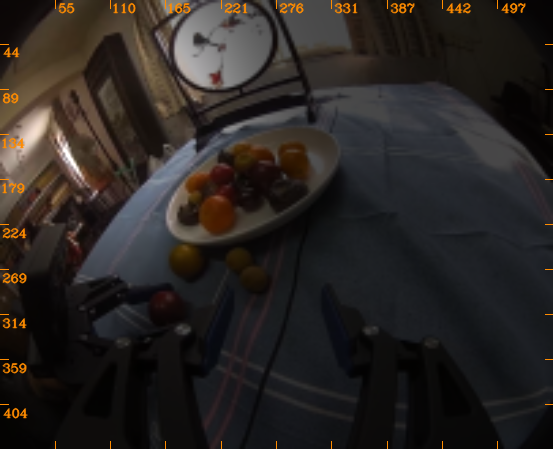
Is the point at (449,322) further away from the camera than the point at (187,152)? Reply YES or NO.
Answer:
NO
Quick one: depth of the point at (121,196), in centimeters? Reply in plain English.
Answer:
231.4 centimeters or so.
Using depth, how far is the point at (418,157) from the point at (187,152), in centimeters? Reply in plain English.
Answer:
I'd say 61.1 centimeters.
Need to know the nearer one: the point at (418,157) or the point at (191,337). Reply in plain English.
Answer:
the point at (191,337)
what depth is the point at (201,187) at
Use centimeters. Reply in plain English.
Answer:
It's about 30.2 centimeters away.
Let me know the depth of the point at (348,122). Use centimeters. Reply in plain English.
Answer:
37.2 centimeters or so.
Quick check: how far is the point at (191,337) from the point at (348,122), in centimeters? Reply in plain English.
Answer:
Looks like 44.0 centimeters.
